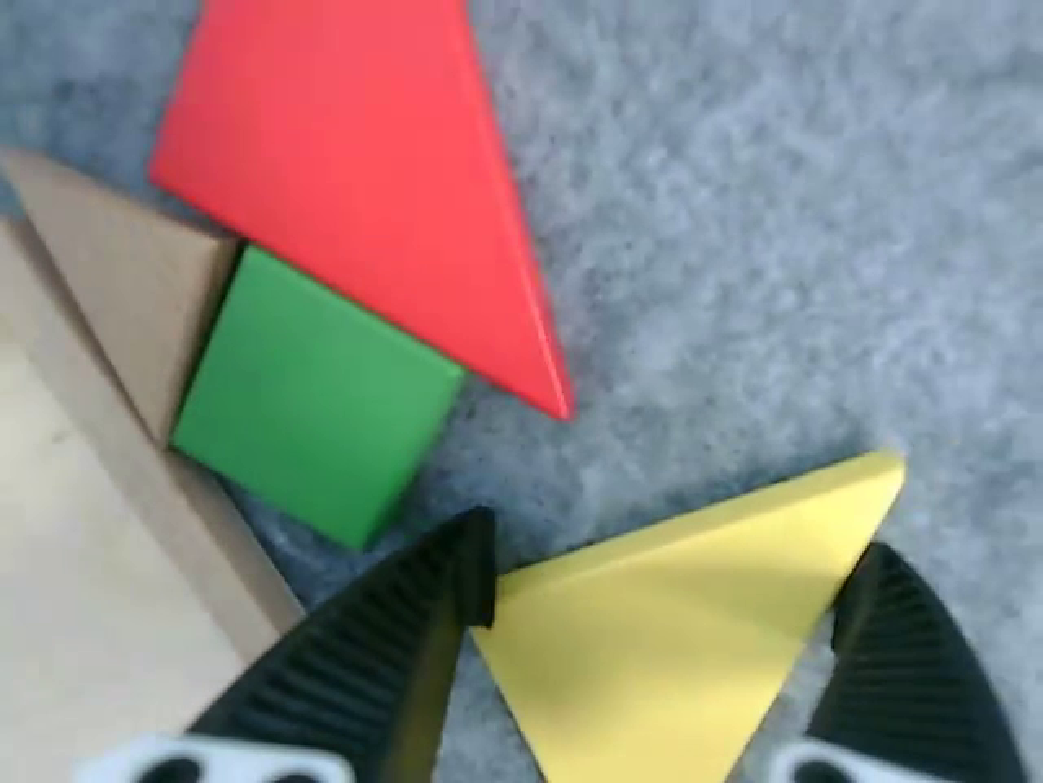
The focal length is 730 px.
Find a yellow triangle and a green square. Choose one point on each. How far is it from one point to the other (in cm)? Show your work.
Yellow triangle: pixel (677, 654), depth ≈ 11.2 cm
Green square: pixel (318, 393), depth ≈ 10.6 cm
Gap in the image plane ≈ 6.6 cm
Depth gap = 11.2 - 10.6 = 0.6 cm
Straight-line distance = √(gap in the image plane² + depth gap²) = √(6.6² + 0.6²) = 6.6 cm
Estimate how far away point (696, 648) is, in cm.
11.1
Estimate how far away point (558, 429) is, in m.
0.110
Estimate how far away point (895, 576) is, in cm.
10.1
